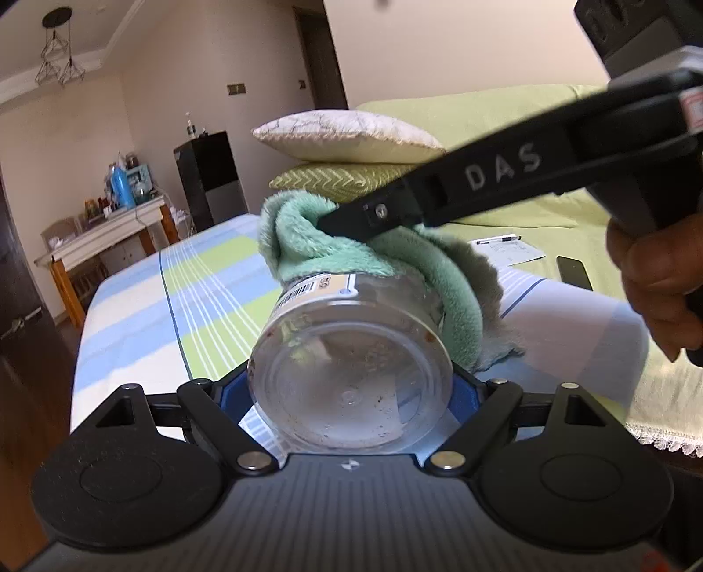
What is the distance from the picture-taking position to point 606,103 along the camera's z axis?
5.2 cm

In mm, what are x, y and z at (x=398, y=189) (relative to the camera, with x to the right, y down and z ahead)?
(16, -36, 115)

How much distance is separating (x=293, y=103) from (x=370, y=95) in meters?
1.341

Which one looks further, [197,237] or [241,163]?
[241,163]

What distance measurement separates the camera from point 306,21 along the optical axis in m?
2.237

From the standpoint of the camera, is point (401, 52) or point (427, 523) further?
point (401, 52)

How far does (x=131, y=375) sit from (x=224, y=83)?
2.302 meters

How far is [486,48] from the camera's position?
34.15 inches

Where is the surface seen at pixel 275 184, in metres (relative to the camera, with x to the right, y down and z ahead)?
(-0.236, -0.319, 0.955)

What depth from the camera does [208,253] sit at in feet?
1.790

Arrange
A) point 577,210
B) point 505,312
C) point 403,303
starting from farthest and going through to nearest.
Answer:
point 577,210 > point 505,312 > point 403,303

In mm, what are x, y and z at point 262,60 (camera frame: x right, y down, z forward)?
(-702, -1774, 2039)

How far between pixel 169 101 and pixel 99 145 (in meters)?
1.143

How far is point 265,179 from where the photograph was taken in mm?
2260

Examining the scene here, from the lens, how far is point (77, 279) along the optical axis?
208.4 centimetres

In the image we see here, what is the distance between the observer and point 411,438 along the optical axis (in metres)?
0.124

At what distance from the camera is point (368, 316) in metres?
0.112

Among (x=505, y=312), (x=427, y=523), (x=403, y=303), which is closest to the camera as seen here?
(x=427, y=523)

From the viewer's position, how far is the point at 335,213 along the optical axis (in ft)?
0.474

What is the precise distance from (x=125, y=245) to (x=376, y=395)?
132.48 inches

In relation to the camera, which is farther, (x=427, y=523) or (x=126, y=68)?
(x=126, y=68)

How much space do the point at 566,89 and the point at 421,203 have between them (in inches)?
42.25

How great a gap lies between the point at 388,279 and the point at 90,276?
3.112 m
